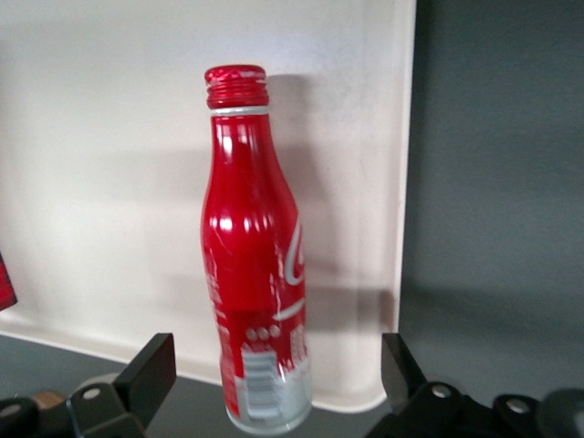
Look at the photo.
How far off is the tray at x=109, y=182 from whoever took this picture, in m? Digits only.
0.244
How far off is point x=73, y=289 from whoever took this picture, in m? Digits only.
0.284
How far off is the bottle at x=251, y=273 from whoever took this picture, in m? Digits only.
0.163
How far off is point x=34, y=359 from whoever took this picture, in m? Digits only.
0.329
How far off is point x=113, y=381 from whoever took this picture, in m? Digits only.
0.108
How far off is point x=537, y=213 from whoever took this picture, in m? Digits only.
0.173
